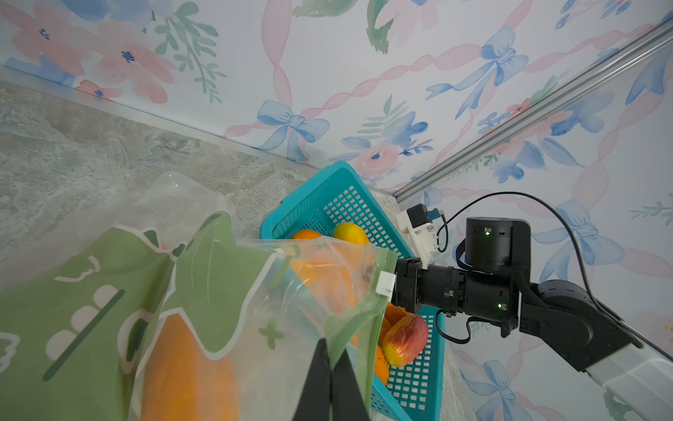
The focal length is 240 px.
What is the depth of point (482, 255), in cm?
29.2
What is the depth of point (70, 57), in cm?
26.8
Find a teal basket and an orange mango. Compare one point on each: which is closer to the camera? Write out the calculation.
Teal basket: pixel (333, 199), depth ≈ 49.0 cm
Orange mango: pixel (405, 339), depth ≈ 36.9 cm
Depths: 36.9 < 49.0
Closer: orange mango
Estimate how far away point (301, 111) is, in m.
0.43
